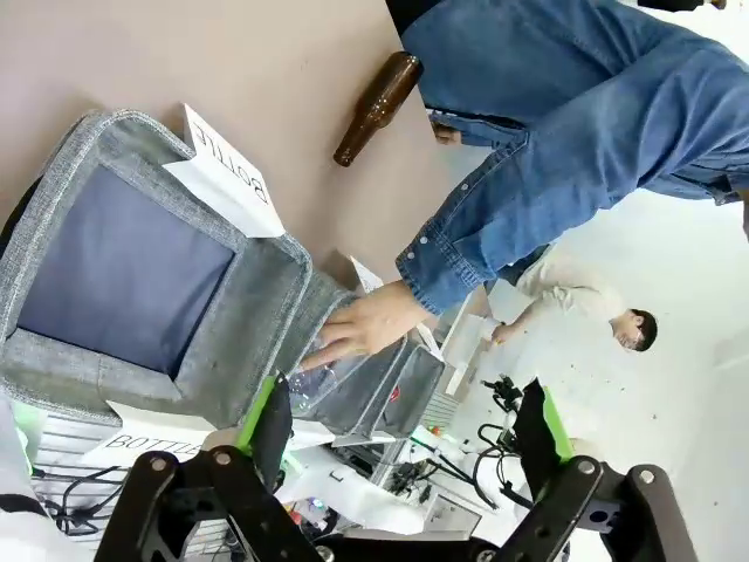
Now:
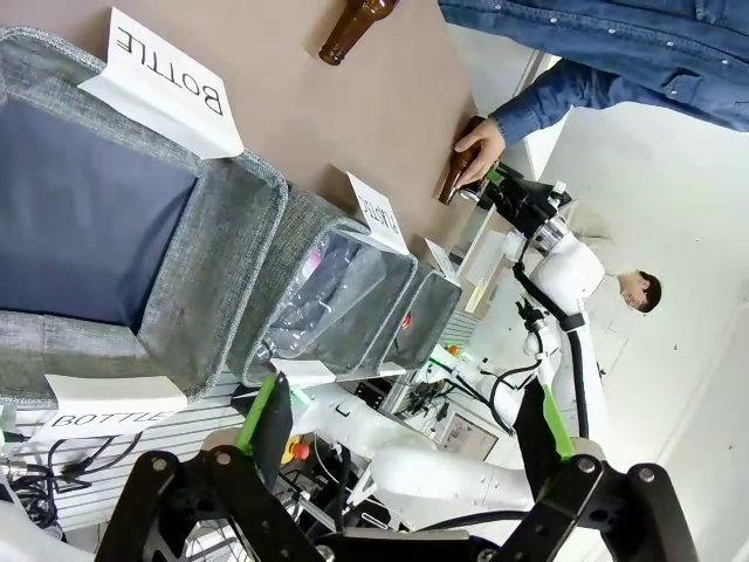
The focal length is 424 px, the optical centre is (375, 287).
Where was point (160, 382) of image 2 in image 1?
[198, 420]
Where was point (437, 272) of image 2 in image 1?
[422, 346]
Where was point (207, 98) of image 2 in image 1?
[256, 189]
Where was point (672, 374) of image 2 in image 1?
[652, 443]
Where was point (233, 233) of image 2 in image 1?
[264, 300]
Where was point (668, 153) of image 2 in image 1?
[638, 231]
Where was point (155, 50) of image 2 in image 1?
[219, 145]
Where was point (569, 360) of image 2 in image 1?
hidden
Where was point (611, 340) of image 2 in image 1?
[588, 414]
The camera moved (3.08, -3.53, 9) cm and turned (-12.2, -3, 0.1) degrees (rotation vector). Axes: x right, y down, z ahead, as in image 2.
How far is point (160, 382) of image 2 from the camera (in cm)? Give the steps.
Match in image 1: (198, 420)
Lens distortion: too large to triangulate
Depth by eye ≈ 34.3 cm
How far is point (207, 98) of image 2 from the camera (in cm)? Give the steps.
Match in image 1: (256, 189)
Lens distortion: too large to triangulate
Depth by eye ≈ 28.5 cm
